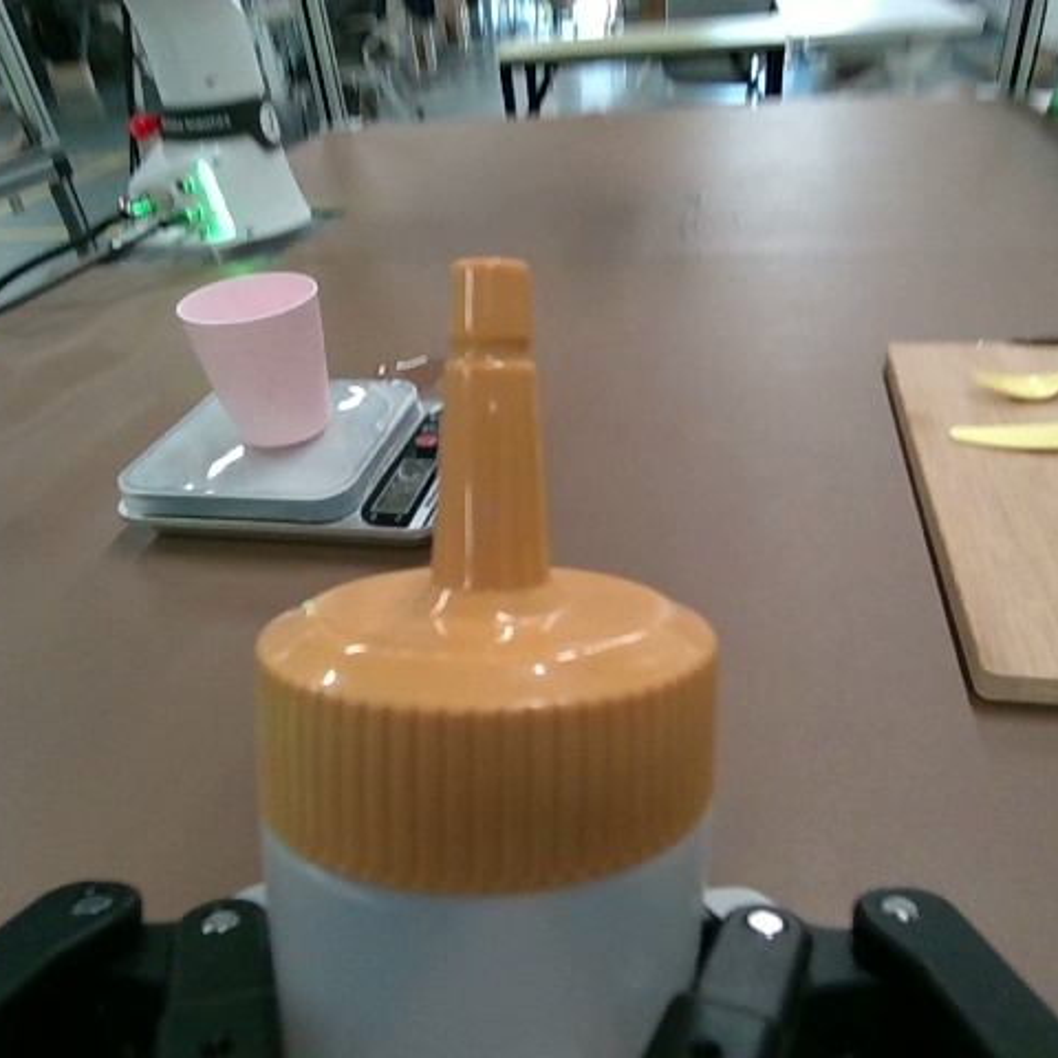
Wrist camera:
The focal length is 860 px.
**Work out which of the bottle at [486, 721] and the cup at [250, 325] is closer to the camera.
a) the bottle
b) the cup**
a)

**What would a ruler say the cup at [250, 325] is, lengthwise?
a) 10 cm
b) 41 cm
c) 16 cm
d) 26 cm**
a)

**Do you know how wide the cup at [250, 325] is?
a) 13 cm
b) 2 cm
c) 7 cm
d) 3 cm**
c)

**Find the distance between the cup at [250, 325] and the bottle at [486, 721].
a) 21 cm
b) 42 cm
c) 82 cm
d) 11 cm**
b)

